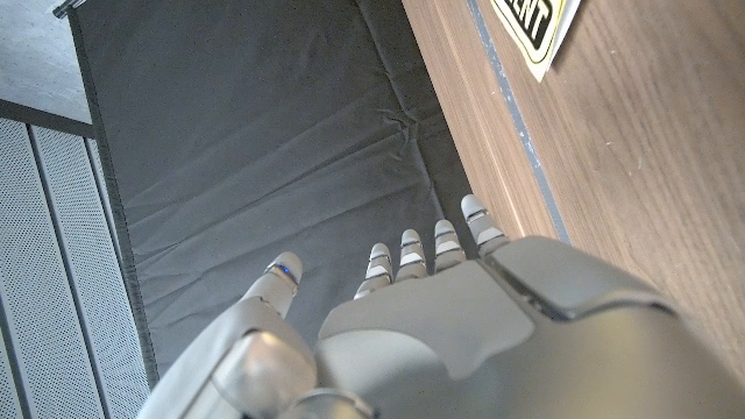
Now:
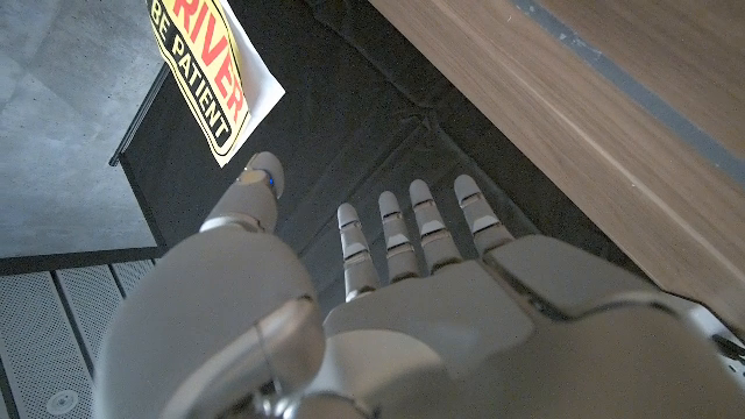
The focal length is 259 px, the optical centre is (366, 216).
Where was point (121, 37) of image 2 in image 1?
out of view
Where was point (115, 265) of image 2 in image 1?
[35, 129]
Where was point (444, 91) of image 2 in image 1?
[431, 111]
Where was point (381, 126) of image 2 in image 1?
[365, 116]
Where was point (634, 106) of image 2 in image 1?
[548, 215]
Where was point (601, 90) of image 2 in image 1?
[533, 189]
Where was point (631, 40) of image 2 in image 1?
[558, 170]
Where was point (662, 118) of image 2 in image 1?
[560, 234]
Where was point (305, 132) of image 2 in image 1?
[291, 87]
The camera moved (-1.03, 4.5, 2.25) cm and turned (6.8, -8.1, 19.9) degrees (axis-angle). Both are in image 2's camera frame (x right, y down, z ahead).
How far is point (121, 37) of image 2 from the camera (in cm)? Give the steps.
Match in image 1: out of view, so can't triangulate
Depth ≈ 77.7 cm
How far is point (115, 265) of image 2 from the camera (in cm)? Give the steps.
Match in image 1: (35, 129)
Lens distortion: small
With the camera's turn undone = (35, 129) rotated by (-6.8, 8.1, -19.9) degrees = (115, 264)
Shift in y = 264 - 265 = -1 px, too small to triangulate
Depth ≈ 131.5 cm
